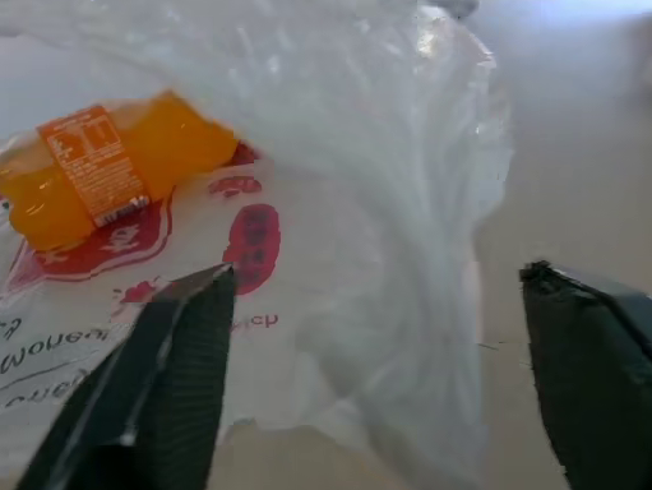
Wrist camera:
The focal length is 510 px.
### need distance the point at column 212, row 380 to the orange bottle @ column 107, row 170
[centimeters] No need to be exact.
That's roughly 21 cm.

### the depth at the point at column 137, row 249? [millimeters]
Somewhere near 255 mm.

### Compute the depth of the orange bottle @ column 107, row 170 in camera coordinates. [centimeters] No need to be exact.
26 cm.

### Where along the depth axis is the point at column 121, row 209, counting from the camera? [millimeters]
I'd say 269 mm.

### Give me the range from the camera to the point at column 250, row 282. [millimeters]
The depth is 220 mm.

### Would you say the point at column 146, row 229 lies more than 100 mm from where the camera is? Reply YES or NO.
YES

